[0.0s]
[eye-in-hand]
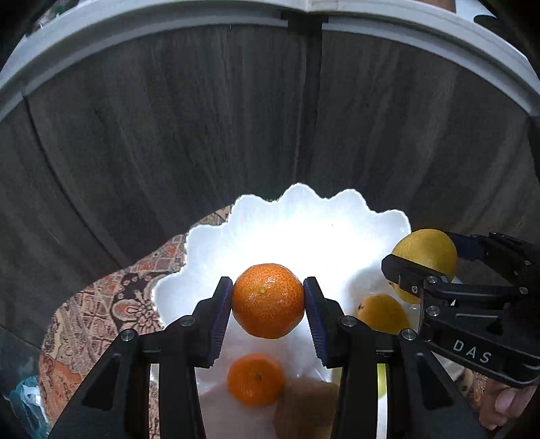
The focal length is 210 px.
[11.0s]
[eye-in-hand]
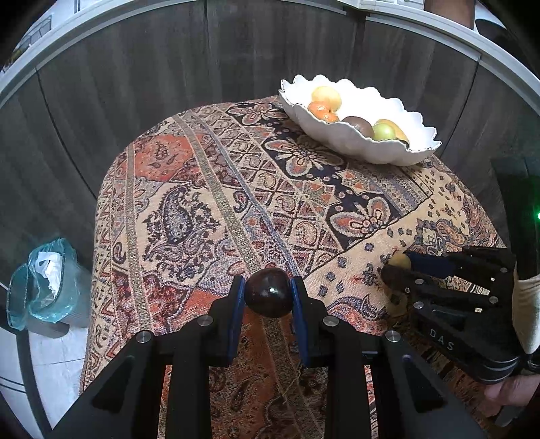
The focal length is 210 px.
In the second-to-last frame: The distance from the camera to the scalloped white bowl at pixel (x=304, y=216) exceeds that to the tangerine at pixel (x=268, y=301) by five inches.
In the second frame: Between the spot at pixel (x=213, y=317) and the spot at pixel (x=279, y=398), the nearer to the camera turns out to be the spot at pixel (x=213, y=317).
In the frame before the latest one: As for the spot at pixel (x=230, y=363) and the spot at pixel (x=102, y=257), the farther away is the spot at pixel (x=102, y=257).
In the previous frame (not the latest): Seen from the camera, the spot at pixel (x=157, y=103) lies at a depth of eight inches.
